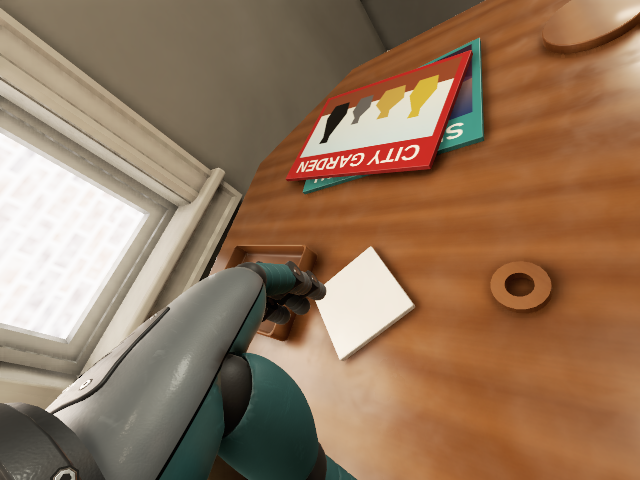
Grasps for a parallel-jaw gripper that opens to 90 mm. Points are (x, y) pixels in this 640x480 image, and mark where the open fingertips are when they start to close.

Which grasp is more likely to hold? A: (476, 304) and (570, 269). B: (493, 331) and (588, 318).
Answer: A

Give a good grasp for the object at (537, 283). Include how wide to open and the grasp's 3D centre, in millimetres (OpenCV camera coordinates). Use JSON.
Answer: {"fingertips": [[481, 298], [564, 276]], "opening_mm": 65, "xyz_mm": [173, 42, 266]}

